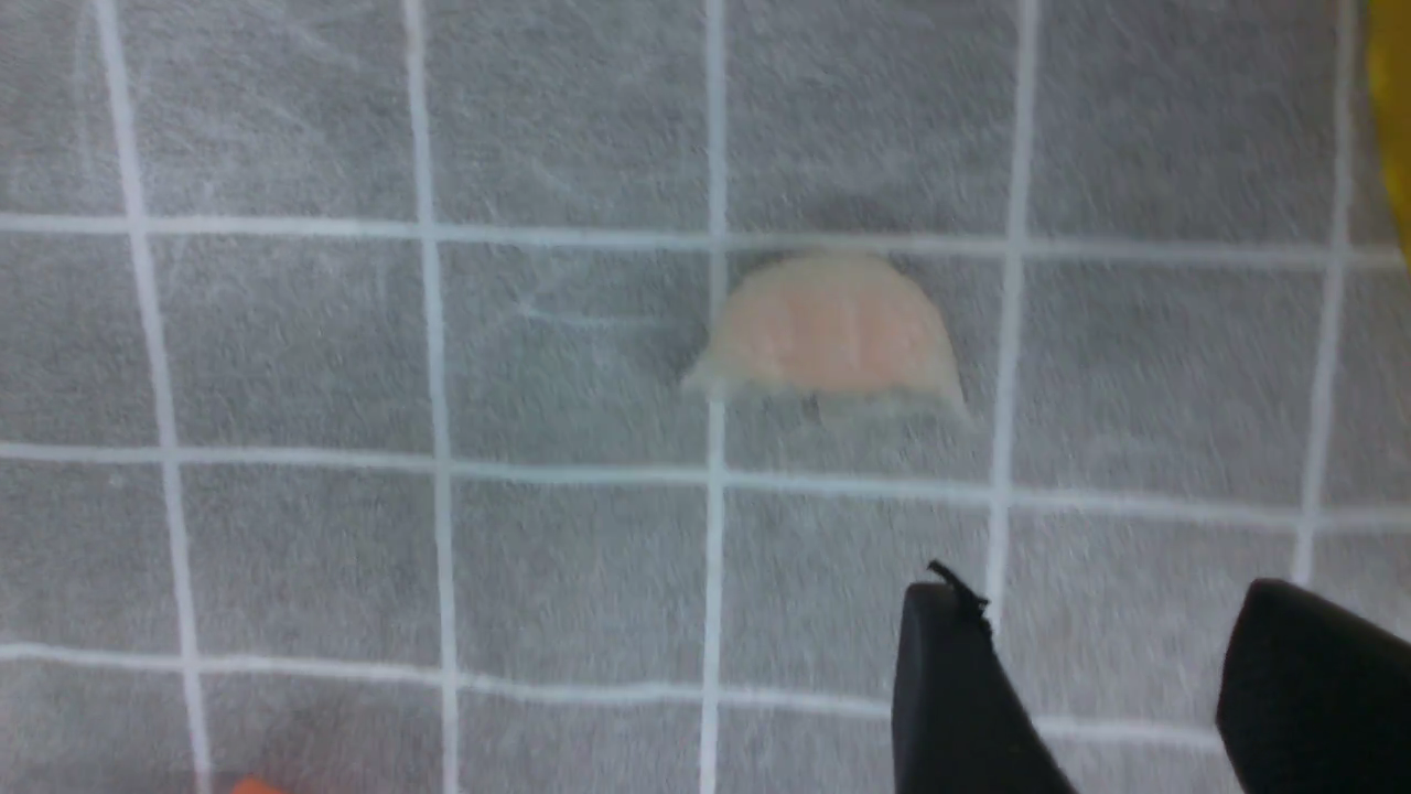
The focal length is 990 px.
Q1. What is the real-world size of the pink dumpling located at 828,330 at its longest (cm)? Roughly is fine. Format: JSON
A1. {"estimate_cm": 4}

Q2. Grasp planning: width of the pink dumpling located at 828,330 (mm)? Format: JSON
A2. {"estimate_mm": 27}

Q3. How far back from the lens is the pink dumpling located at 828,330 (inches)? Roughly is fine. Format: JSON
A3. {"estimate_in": 6}

